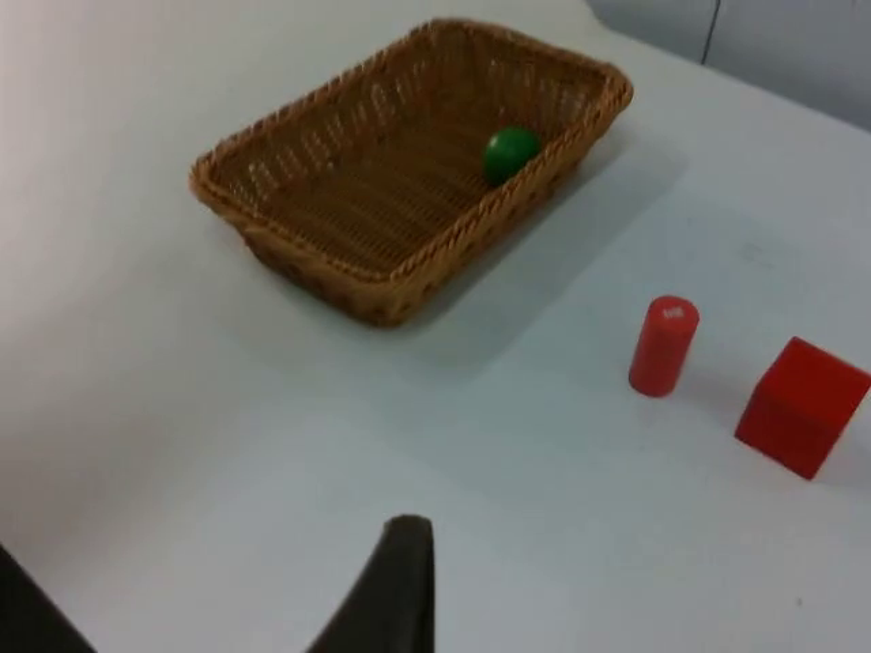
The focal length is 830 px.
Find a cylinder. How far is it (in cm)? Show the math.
Location: (672, 316)
Endpoints: (640, 338), (686, 354)
Size in the image = √((686 − 640)² + (354 − 338)²) = 49 px
Actual size ≈ 2.7 cm
Depth = focal length × actual size ÷ size in the image = 830 × 2.7 ÷ 49 = 45.7 cm
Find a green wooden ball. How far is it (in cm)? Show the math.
Location: (512, 146)
Endpoints: (485, 172), (530, 131)
Size in the image = √((530 − 485)² + (172 − 131)²) = 61 px
Actual size ≈ 4.3 cm
Depth = focal length × actual size ÷ size in the image = 830 × 4.3 ÷ 61 = 58.5 cm
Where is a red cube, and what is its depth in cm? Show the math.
Location: (803, 404)
Endpoints: (771, 456), (831, 355)
Size in the image = √((831 − 771)² + (456 − 355)²) = 117 px
Actual size ≈ 6.6 cm
Depth = focal length × actual size ÷ size in the image = 830 × 6.6 ÷ 117 = 46.8 cm
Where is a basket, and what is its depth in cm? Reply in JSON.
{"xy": [355, 189], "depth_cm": 62.9}
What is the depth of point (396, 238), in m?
0.591
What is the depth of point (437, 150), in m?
0.661
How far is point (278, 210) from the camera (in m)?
0.609
